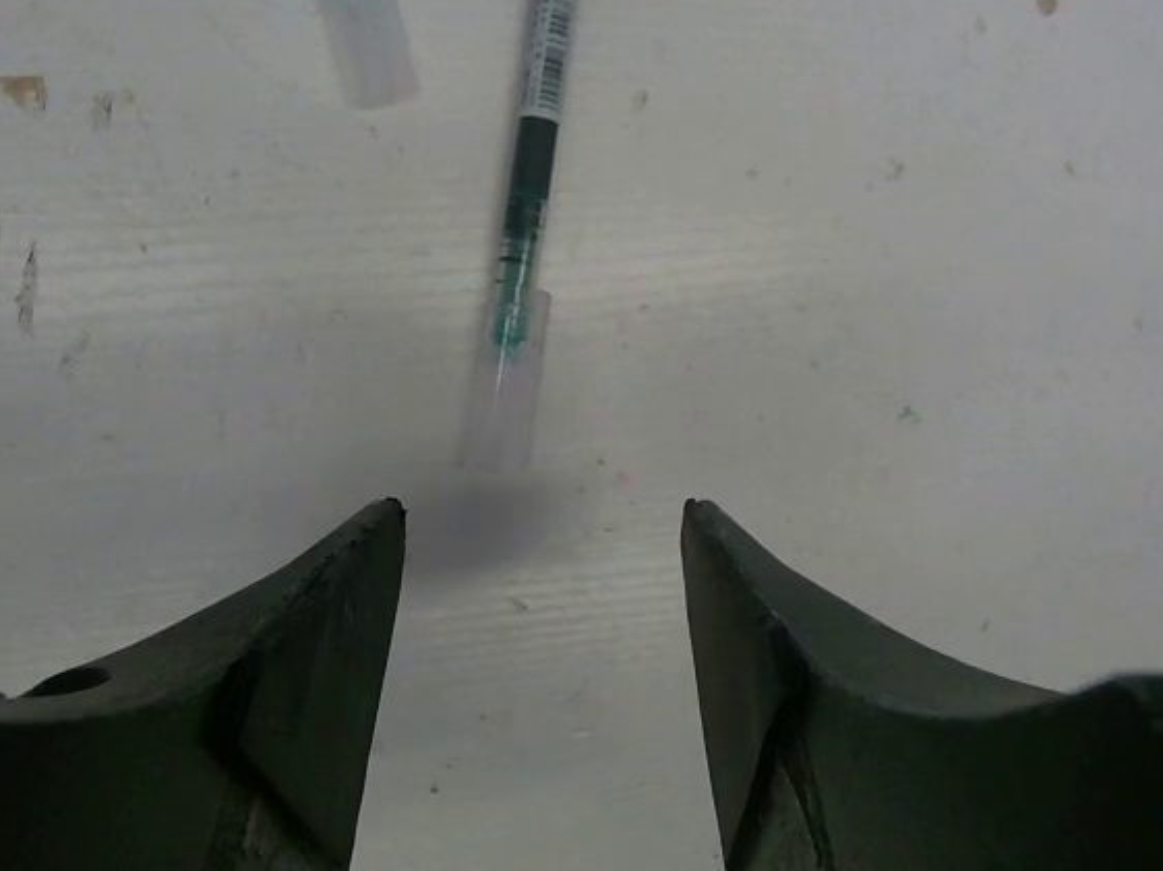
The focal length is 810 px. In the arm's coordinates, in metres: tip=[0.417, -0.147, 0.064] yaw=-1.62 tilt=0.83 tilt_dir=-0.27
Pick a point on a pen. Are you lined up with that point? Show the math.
Pen: pixel (508, 365)
Going straight down, the gripper lands at: (507, 474)
Offset right in the picture ≈ 0.000 m
Offset up in the picture ≈ 0.027 m
Picture right, in the arm's axes = (cos(yaw), sin(yaw)) = (cos(-1.62), sin(-1.62)) = (-0.049, -0.999)
Picture up, in the arm's axes = (-sin(yaw), cos(yaw)) = (0.999, -0.049)
Move = offset right * picture right + offset up * picture up = 0.000 * (-0.049, -0.999) + 0.027 * (0.999, -0.049) = (0.027, -0.001) m
New position = tip + move = (0.417, -0.147) + (0.027, -0.001) = (0.444, -0.148) m
Length of the move = sqrt(0.027^2 + (-0.001)^2) = 0.027 m
Lined up (within 0.02 m)? 0.027 >= 0.02, so no
